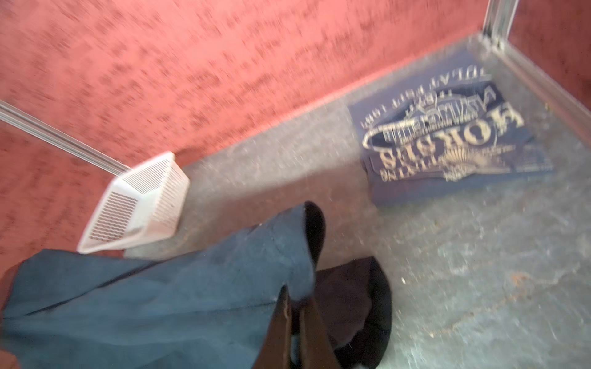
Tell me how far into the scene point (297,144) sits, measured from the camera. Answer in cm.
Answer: Approximately 54.9 cm.
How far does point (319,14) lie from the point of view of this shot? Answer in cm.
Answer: Approximately 43.4 cm.
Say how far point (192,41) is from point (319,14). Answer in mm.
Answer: Approximately 285 mm.
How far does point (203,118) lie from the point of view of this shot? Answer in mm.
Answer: Approximately 645 mm.
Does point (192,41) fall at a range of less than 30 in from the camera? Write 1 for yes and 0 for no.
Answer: 1
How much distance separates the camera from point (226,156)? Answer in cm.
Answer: Approximately 68.2 cm.
